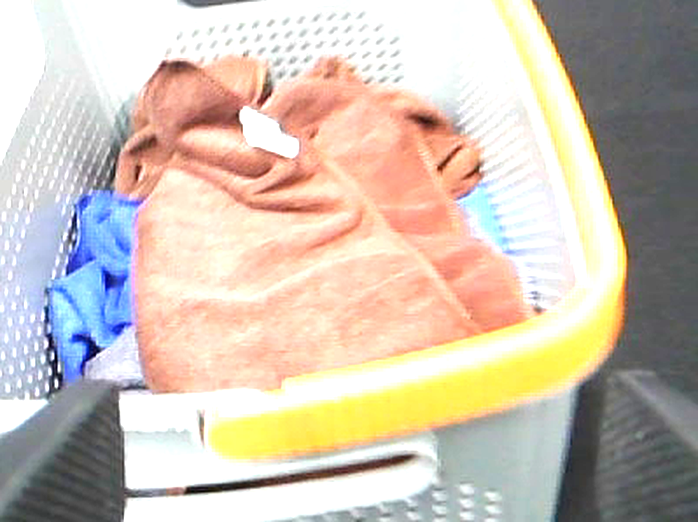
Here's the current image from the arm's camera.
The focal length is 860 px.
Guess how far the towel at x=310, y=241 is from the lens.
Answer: Around 0.461m
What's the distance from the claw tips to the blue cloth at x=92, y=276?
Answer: Around 0.374m
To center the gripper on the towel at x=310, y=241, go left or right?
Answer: Left
